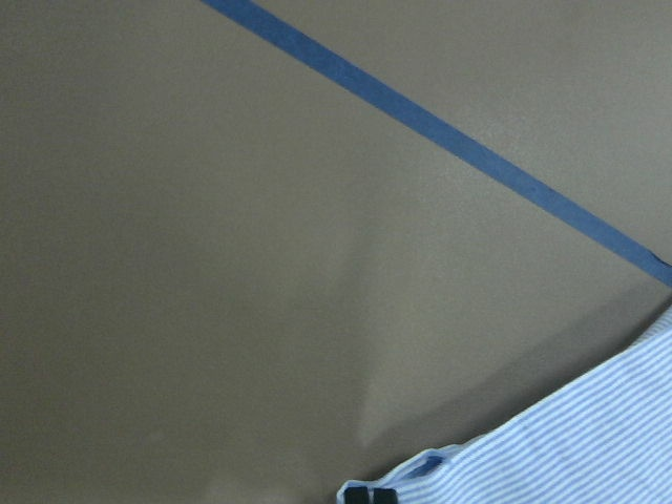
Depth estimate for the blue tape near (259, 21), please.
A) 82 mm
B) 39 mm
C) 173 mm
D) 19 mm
C
